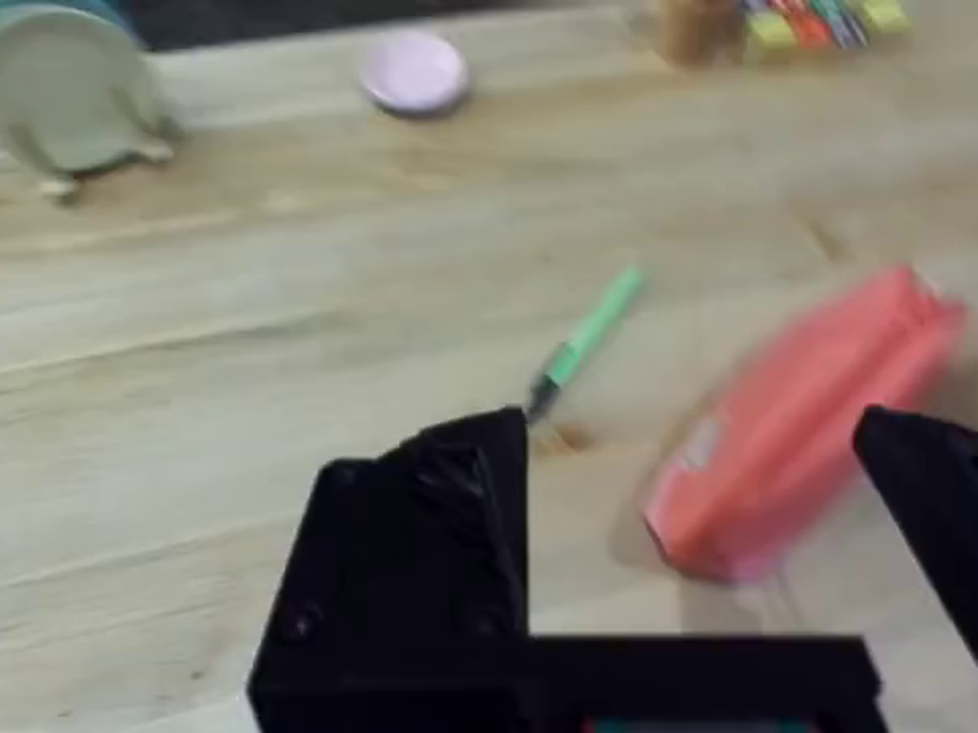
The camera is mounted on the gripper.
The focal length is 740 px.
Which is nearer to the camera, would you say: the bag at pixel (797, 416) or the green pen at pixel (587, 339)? the bag
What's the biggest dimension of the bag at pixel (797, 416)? 23 cm
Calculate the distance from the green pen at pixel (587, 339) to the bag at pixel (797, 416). 15 cm
